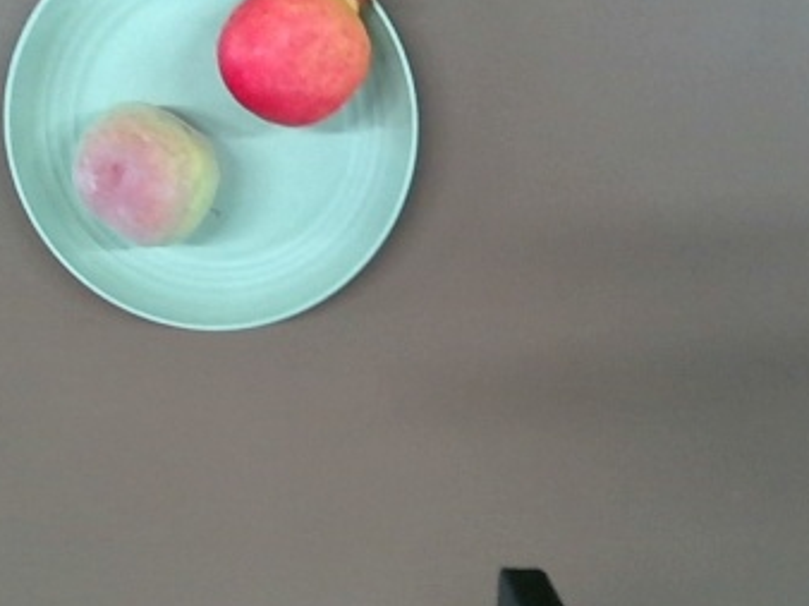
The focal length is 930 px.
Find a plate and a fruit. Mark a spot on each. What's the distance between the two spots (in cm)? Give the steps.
Plate: pixel (123, 29), depth: about 51.7 cm
Fruit: pixel (293, 53), depth: about 44.7 cm
Difference in the image plane: about 9.9 cm
Depth difference = 51.7 - 44.7 = 7.0 cm
Distance = sqrt(difference in the image plane^2 + depth difference^2) = sqrt(9.9^2 + 7.0^2) = 12.1 cm
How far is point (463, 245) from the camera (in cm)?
53.9
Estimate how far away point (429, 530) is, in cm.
57.6
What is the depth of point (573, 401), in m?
0.556
